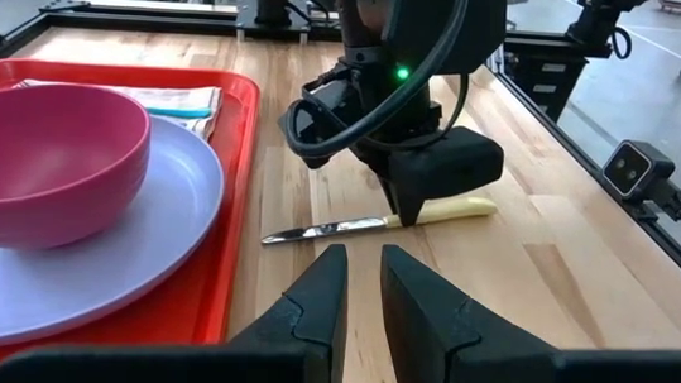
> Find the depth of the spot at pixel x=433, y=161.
About 0.269m.
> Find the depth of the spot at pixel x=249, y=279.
About 0.301m.
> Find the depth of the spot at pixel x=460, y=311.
About 0.069m.
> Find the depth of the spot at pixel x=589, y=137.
About 2.453m.
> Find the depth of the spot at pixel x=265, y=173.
About 0.406m.
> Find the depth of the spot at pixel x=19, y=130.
About 0.314m.
